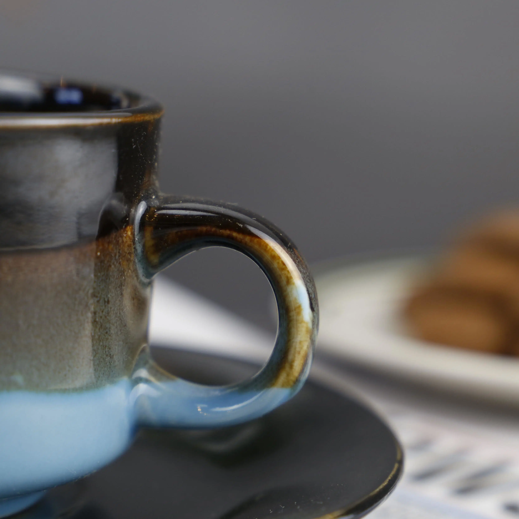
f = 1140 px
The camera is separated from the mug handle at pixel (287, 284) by 19.5cm.
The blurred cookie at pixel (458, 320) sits 34.3cm from the camera.
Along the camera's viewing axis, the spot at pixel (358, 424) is 22.7cm out.
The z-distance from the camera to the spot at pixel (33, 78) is 23.8cm.
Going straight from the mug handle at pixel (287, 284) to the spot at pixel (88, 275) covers 3.4cm.
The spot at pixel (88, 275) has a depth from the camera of 19.2cm.
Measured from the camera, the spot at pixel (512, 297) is 34.4cm away.
